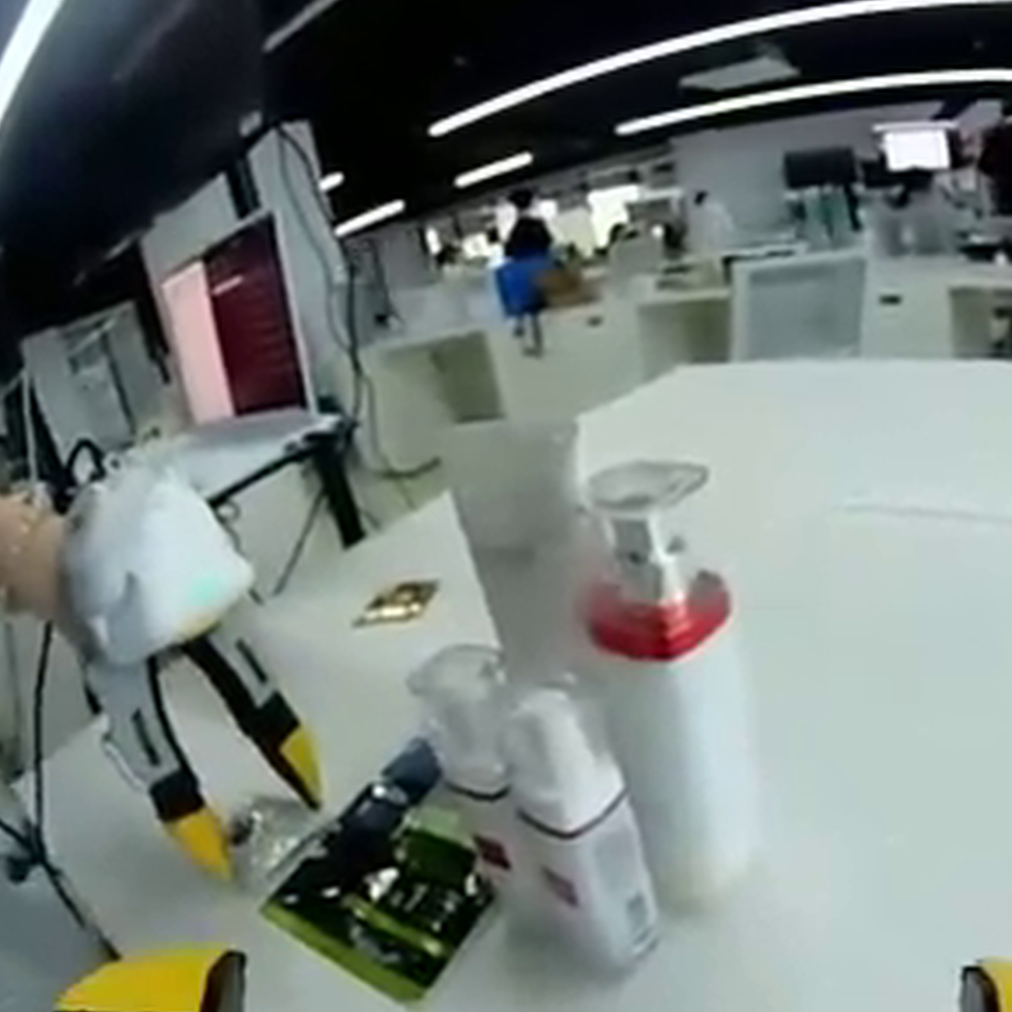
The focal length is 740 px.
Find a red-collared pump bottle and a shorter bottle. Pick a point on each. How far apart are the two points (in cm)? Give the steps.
Red-collared pump bottle: at (663, 677), depth ≈ 21.9 cm
Shorter bottle: at (579, 828), depth ≈ 21.6 cm
Offset in the image plane ≈ 5.2 cm
Depth offset = 21.9 − 21.6 = 0.3 cm
Straight-line distance = √(offset in the image plane² + depth offset²) = √(5.2² + 0.3²) = 5.2 cm
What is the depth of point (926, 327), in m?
2.065
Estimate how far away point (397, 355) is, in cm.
355.3
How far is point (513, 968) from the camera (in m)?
0.266
